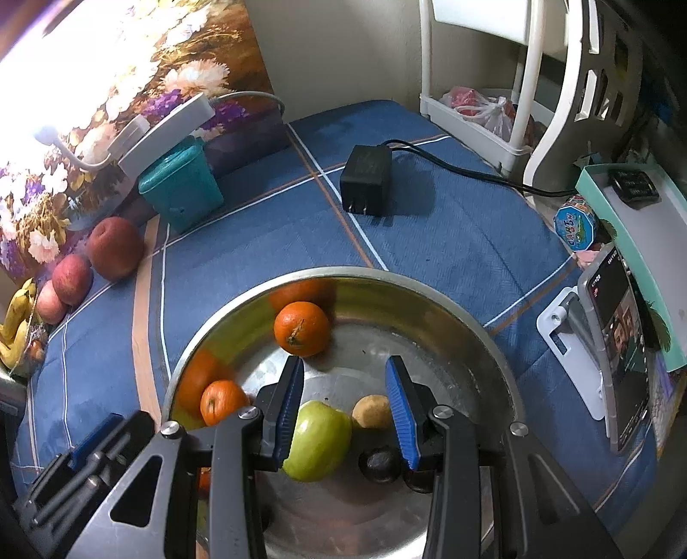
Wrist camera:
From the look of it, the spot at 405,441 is 72 millimeters from the camera.
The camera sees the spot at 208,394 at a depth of 150 millimeters.
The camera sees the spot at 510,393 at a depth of 122 millimeters.
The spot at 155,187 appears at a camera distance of 199 millimeters.
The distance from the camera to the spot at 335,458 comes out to 122 millimeters.
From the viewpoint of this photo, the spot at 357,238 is 222 millimeters away.
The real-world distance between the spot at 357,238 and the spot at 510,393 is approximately 168 millimeters.
